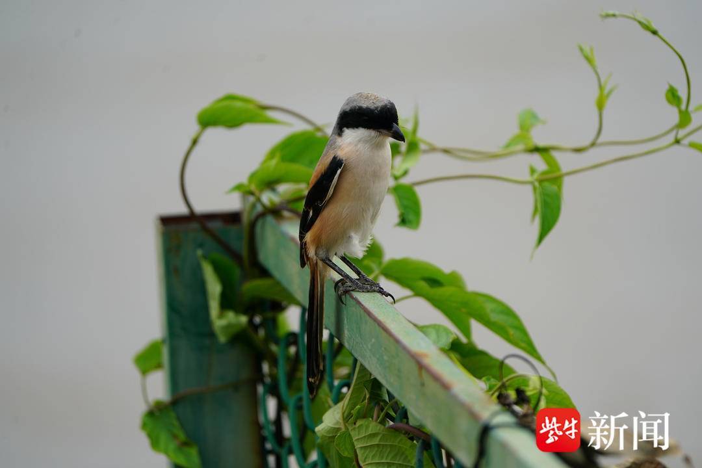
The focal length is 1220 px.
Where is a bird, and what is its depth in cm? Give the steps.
Pixel: (345, 208)
Opposite edges: (309, 394), (370, 93)
Size in pixels = √((370 - 309)² + (394 - 93)²) = 307 px
Real size ≈ 22.8 cm
Distance from the camera = focal length × real size / size in pixels = 1220 × 22.8 / 307 = 90.6 cm
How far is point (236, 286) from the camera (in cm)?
107.7
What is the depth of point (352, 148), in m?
0.89
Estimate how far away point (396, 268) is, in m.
0.92
